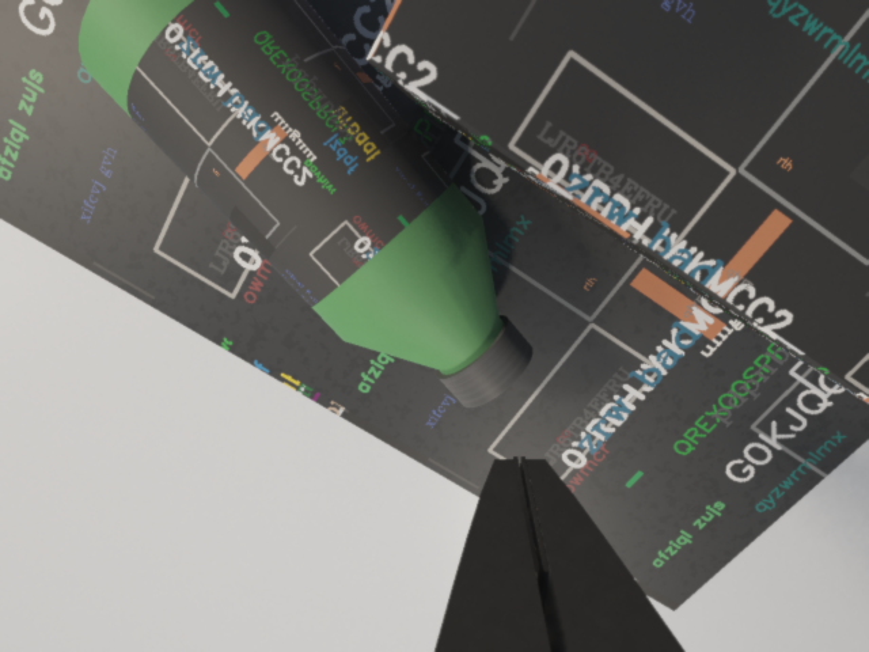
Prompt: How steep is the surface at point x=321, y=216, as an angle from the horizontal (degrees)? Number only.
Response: 0

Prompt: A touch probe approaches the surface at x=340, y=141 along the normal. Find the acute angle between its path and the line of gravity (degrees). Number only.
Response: 31

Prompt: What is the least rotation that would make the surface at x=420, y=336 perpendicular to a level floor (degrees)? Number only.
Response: 59

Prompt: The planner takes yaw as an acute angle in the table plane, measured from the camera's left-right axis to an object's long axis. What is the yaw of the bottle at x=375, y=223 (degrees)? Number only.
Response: 49

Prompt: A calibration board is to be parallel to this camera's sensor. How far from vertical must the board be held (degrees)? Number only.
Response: 70

